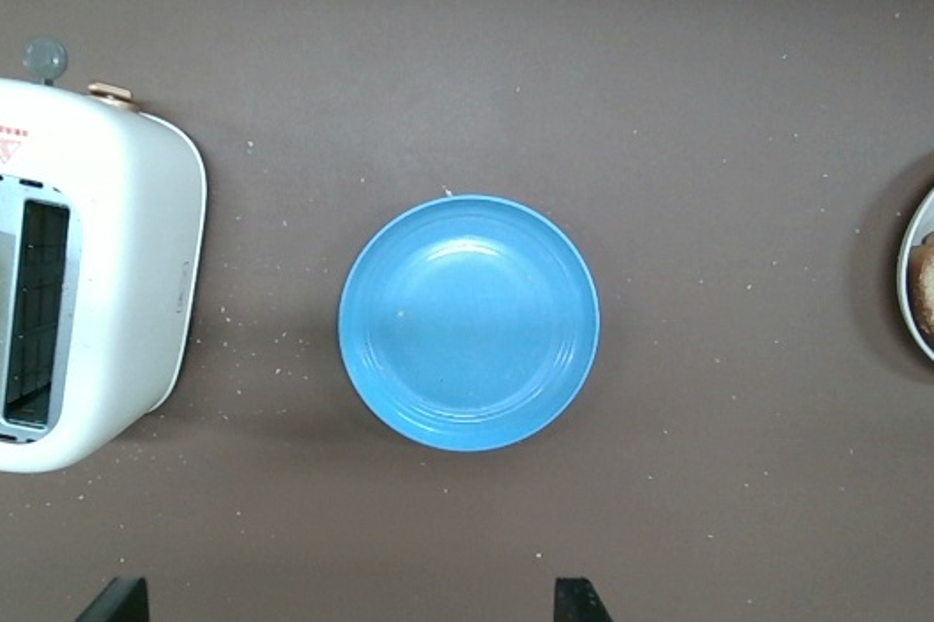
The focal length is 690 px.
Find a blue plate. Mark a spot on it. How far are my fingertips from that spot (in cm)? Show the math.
Where the fingertips would meet: pixel (354, 591), depth ≈ 16.4 cm
Blue plate: pixel (471, 303), depth ≈ 53.5 cm
Ahead = object depth - fingertip depth = 53.5 - 16.4 = 37.1 cm
Right of the fingertips ≈ 6.8 cm
Down from the fingertips ≈ -8.5 cm
Total distance = sqrt(ahead^2 + right^2 + down^2) = sqrt(37.1^2 + 6.8^2 + (-8.5)^2) = 38.7 cm
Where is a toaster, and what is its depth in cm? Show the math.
Location: (91, 184)
Opposite edges: (34, 471), (55, 86)
Size in the image = sqrt((55 - 34)^2 + (471 - 86)^2) = 386 px
Physical size ≈ 21.6 cm
Distance = focal length * physical size / size in the image = 690 * 21.6 / 386 = 38.6 cm
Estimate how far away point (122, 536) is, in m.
0.573
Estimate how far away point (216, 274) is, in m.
0.536
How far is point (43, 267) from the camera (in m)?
0.412
